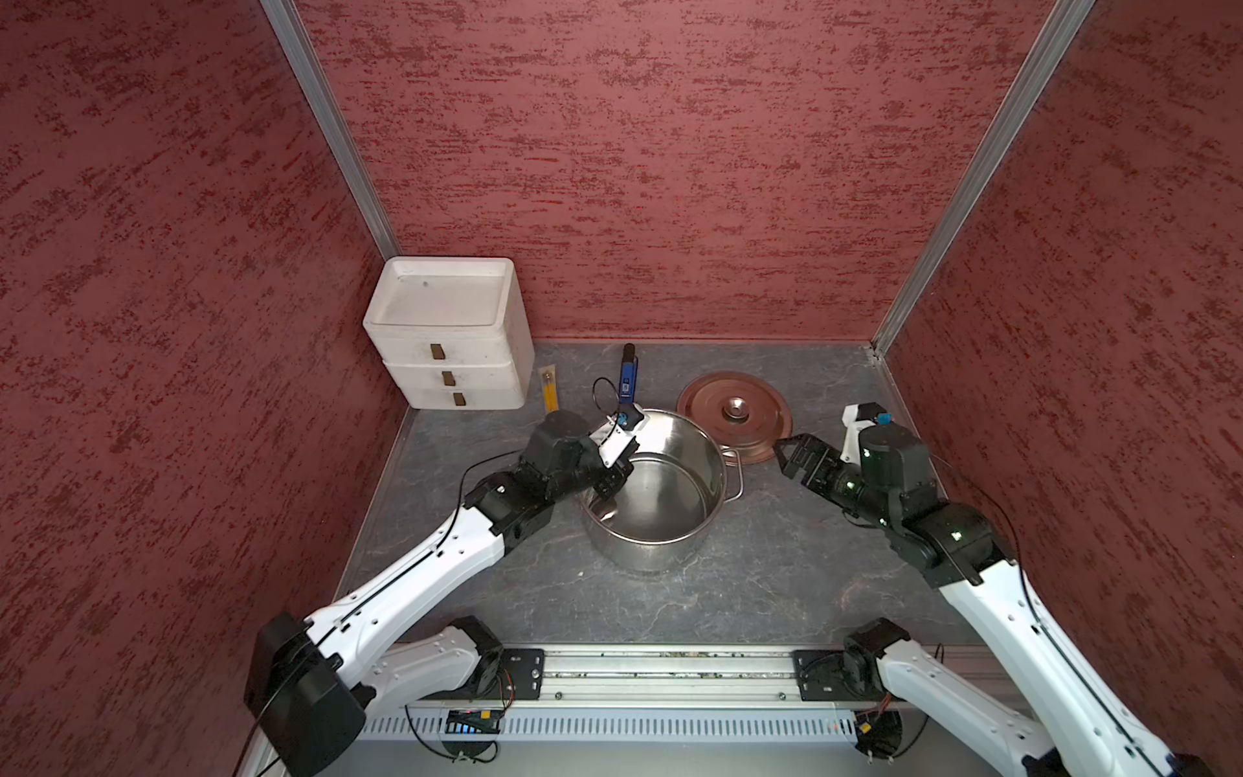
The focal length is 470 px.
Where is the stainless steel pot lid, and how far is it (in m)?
(747, 412), 1.069 m
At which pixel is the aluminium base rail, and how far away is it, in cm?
(576, 677), 76.7 cm
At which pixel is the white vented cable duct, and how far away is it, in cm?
(406, 723), 71.0 cm
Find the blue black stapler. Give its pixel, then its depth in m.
(630, 361), 1.136 m
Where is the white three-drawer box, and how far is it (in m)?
(449, 332), 0.914 m
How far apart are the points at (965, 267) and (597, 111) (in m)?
0.797
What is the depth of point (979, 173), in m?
0.902
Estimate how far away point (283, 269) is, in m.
0.746
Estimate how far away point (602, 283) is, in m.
1.131
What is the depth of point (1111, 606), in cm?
66.4
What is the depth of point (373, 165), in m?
0.914
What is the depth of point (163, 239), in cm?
55.4
